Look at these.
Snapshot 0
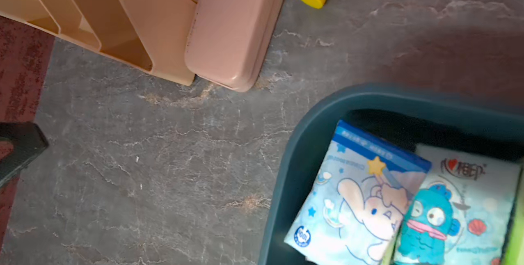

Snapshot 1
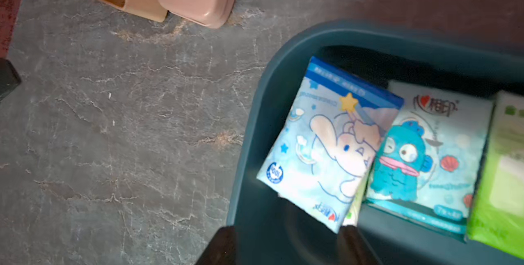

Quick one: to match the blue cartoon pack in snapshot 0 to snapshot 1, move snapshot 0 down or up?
up
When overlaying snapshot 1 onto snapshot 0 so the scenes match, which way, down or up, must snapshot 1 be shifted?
down
